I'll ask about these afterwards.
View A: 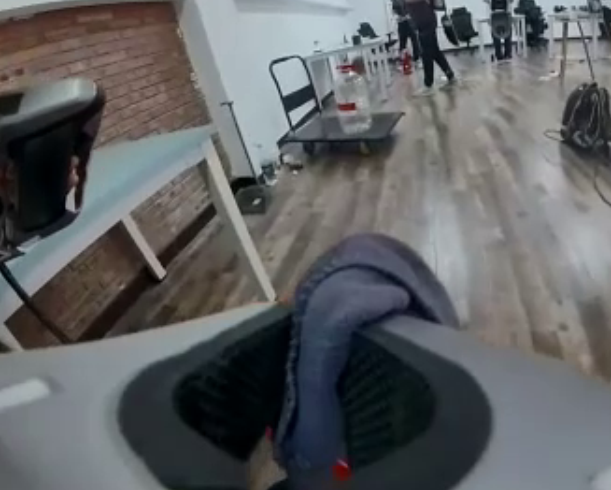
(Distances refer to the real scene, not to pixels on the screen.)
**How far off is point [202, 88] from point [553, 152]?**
242 cm.

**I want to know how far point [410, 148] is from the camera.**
194 cm.

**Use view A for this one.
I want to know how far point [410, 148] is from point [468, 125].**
61 cm.

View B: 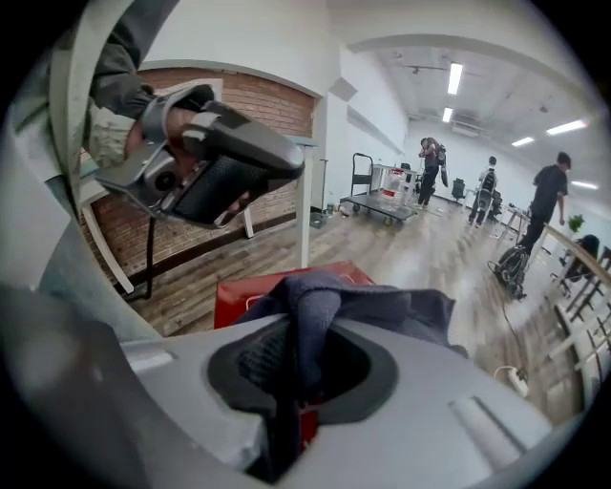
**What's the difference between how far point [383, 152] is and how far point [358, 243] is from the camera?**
192 cm.

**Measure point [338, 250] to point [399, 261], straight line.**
52 cm.

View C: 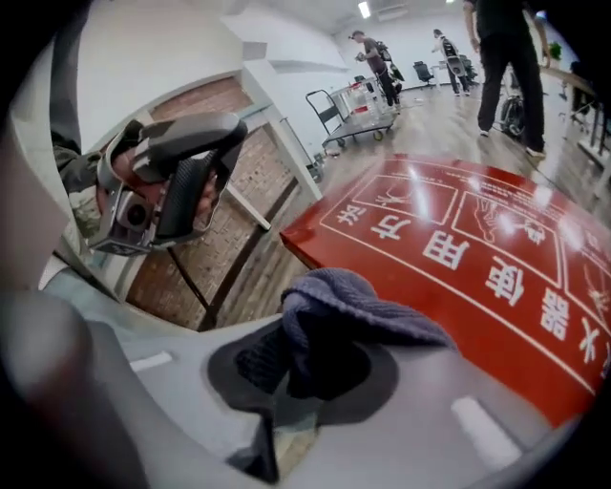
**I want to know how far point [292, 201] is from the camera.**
148 cm.

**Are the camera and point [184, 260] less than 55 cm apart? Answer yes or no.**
No.

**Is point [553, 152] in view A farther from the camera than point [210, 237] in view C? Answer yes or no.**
Yes.

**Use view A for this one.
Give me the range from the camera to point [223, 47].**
156 cm.

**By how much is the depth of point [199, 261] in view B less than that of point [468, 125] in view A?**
98 cm.

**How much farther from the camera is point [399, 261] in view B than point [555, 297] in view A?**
24 cm.

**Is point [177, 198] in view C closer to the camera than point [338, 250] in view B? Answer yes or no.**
Yes.

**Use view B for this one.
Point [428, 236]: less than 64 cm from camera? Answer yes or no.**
No.

